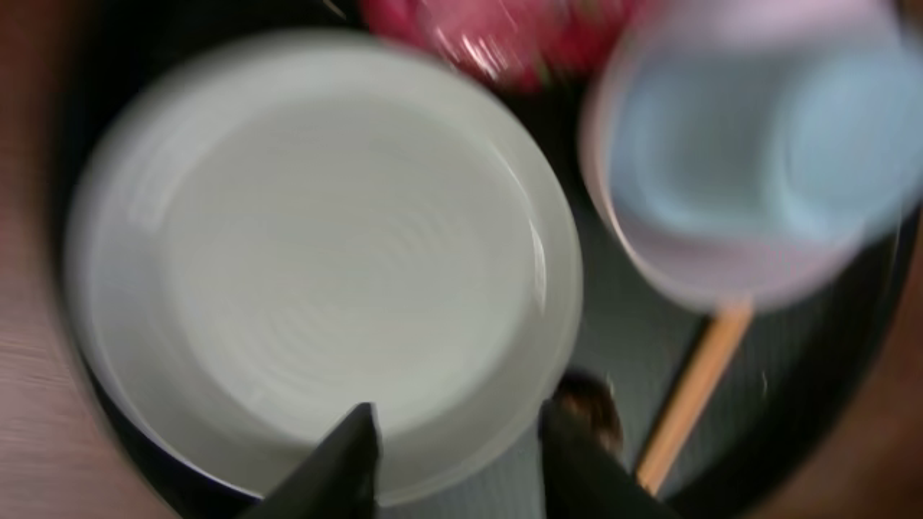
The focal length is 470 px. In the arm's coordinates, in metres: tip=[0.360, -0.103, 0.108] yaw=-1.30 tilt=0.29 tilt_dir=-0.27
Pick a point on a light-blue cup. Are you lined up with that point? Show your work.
Light-blue cup: pixel (767, 146)
Where the gripper would land: (421, 290)
Offset right in the picture ≈ 0.091 m
Offset up in the picture ≈ 0.059 m
Picture right, in the arm's axes = (cos(yaw), sin(yaw)) = (cos(-1.30), sin(-1.30)) = (0.267, -0.964)
Picture up, in the arm's axes = (-sin(yaw), cos(yaw)) = (0.964, 0.267)
Move = offset right × picture right + offset up × picture up = 0.091 × (0.267, -0.964) + 0.059 × (0.964, 0.267) = (0.081, -0.072) m
New position = tip + move = (0.360, -0.103) + (0.081, -0.072) = (0.441, -0.175) m
Length of the move = √(0.081² + (-0.072)²) = 0.108 m
Lined up (within 0.02 m)? 0.108 ≥ 0.02, so no
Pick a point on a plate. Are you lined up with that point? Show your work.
Plate: pixel (325, 251)
Where the gripper would land: (421, 290)
Offset right in the picture ≈ -0.039 m
Offset up in the picture ≈ 0.018 m
Picture right, in the arm's axes = (cos(yaw), sin(yaw)) = (cos(-1.30), sin(-1.30)) = (0.267, -0.964)
Picture up, in the arm's axes = (-sin(yaw), cos(yaw)) = (0.964, 0.267)
Move = offset right × picture right + offset up × picture up = -0.039 × (0.267, -0.964) + 0.018 × (0.964, 0.267) = (0.007, 0.042) m
New position = tip + move = (0.360, -0.103) + (0.007, 0.042) = (0.367, -0.061) m
Length of the move = √(0.007² + 0.042²) = 0.043 m
Lined up (within 0.02 m)? 0.043 ≥ 0.02, so no
